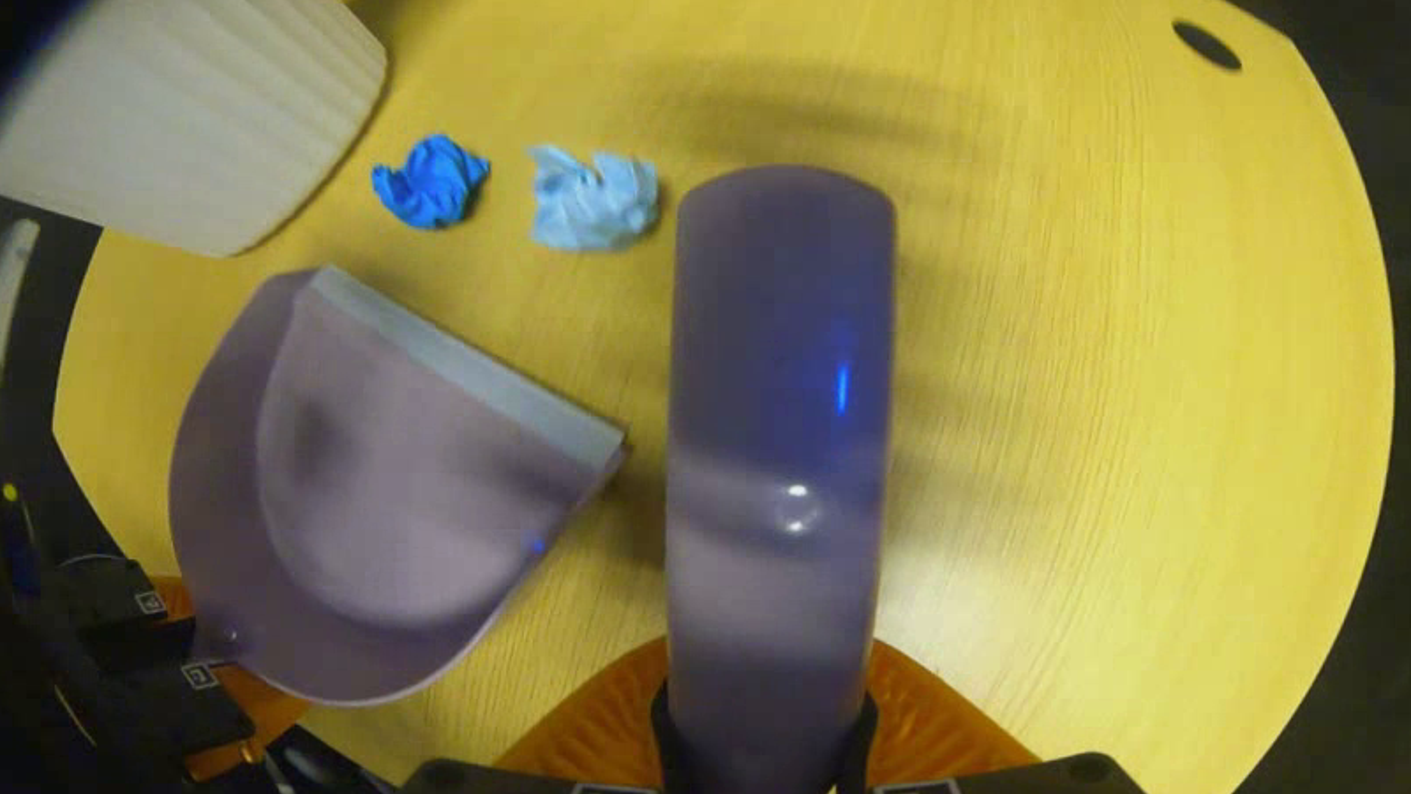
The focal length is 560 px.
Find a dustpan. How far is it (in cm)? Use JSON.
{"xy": [376, 526], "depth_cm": 19.4}
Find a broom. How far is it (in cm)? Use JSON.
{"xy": [778, 438], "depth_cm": 8.2}
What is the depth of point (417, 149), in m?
0.172
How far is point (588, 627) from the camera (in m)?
0.189
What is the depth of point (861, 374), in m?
0.084
